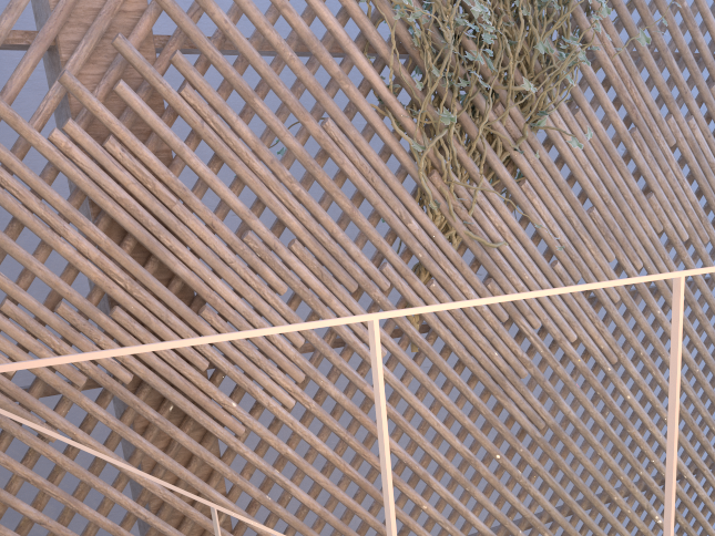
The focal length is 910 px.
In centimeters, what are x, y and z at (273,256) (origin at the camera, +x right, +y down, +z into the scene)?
(-23, -2, 276)

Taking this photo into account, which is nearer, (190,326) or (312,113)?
(190,326)

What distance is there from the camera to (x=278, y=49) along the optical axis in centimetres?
281

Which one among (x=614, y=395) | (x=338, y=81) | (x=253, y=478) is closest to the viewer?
(x=338, y=81)

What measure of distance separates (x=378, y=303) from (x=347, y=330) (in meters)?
0.14

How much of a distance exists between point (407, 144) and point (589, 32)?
4.49ft

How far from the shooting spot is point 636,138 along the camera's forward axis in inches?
142

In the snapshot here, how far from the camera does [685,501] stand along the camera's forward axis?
384 centimetres

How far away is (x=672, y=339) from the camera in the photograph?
1.58 meters

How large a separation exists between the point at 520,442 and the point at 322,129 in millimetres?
1227

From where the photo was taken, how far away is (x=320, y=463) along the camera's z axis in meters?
4.45

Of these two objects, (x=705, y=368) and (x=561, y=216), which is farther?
(x=705, y=368)

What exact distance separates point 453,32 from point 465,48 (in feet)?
0.44

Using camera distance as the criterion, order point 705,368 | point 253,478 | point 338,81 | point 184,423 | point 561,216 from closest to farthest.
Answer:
1. point 184,423
2. point 338,81
3. point 561,216
4. point 705,368
5. point 253,478

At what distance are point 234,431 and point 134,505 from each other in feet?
1.19

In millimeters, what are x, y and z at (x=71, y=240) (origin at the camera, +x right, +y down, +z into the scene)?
(-698, -54, 2451)

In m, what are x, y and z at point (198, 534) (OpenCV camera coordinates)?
(-0.48, 0.75, 2.67)

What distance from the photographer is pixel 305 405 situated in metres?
2.80

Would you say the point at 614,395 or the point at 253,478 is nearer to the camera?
the point at 614,395

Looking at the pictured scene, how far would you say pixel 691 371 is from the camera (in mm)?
3852

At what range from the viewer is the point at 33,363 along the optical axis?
3.59 feet

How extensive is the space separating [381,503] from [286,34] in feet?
7.29

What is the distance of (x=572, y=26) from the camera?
3.49 metres
